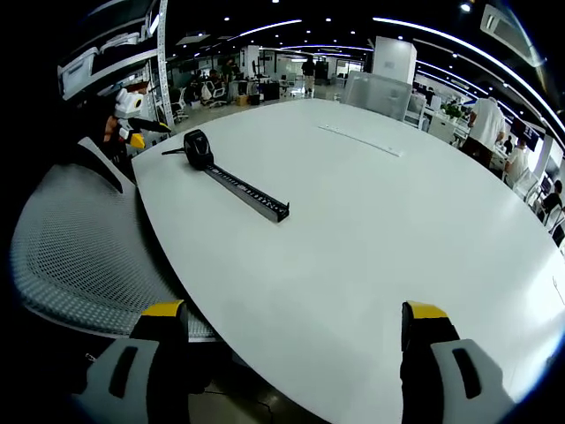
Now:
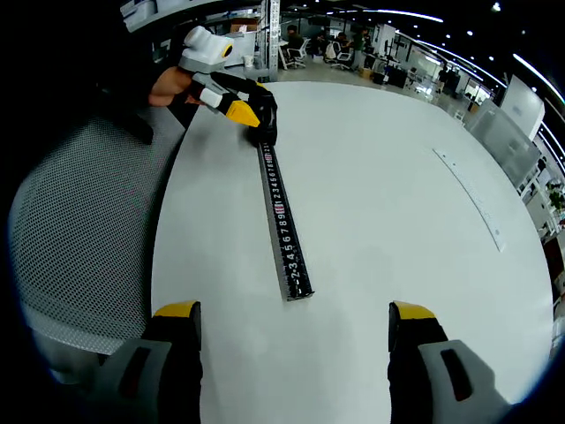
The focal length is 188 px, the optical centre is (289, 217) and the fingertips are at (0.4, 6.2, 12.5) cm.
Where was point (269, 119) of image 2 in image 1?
[206, 147]
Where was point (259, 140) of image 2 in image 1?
[202, 165]
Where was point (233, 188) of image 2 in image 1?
[203, 199]
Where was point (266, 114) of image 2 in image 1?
[203, 143]
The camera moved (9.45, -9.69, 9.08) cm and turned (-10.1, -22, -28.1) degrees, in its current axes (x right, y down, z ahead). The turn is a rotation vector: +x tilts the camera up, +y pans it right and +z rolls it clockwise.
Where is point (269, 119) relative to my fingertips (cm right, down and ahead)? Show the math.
In image 1: (206, 147)
Lens distortion: too large to triangulate
Estimated depth ≈ 26.6 cm
Right of the camera ≈ -3.2 cm
Down from the camera ≈ -15.4 cm
From the fingertips = (right, down, depth) - fingertips = (-3.2, -15.4, 26.6) - (0.4, 6.2, 12.5) = (-3.6, -21.6, 14.1) cm
Between the fingers? no
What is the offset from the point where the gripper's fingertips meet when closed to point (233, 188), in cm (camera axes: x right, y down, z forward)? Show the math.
In image 1: (203, 199)
Lens distortion: small
Without the rotation = (203, 199) rotated by (10.1, 22, 28.1) degrees = (301, 148)
Disparity in x = 301 - 233 = 68 px
Pixels from centre = 301 - 289 = 12 px
Depth = (focal length * move right - pixels from centre * move ahead) / disparity = (188 * 9.45 - 12 * 9.08) / 68 = (1776.6 - 108.96) / 68 = 1667.64 / 68 = 24.5 cm
Right of the camera ≈ -7.7 cm
Down from the camera ≈ -4.0 cm
From the fingertips = (right, down, depth) - fingertips = (-7.7, -4.0, 24.5) - (0.4, 6.2, 12.5) = (-8.1, -10.2, 12.0) cm
Between the fingers? no
